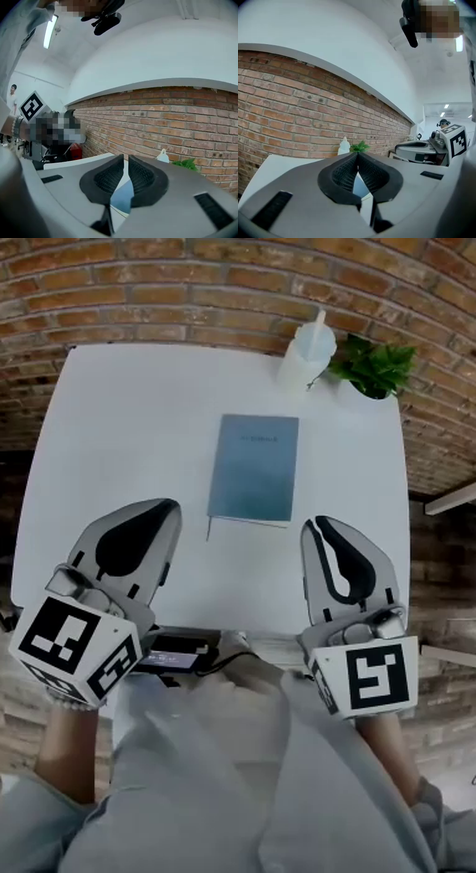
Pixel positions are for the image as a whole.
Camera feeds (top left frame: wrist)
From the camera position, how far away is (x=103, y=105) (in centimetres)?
99.6

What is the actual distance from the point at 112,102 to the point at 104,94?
27.0 cm

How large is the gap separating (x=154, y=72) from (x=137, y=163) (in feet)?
2.026

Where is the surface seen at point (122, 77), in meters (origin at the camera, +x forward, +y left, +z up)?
(0.651, -0.026, 0.421)

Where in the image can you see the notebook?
(119, 197)

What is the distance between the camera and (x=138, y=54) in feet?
1.868

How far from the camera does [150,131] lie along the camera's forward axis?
533 mm

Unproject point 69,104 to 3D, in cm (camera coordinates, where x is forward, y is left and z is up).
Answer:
(217.3, 174.1, 50.9)

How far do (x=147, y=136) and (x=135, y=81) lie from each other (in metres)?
0.481

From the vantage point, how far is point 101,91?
2.812ft

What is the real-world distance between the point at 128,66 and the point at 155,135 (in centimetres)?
72.8

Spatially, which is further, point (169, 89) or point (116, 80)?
point (116, 80)

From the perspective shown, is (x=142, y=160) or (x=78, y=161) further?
(x=78, y=161)

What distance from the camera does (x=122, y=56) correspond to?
73.8 centimetres

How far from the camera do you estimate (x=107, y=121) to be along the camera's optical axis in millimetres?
883

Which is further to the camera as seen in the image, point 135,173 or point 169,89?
point 169,89

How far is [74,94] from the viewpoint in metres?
1.685

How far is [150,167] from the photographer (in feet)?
0.207
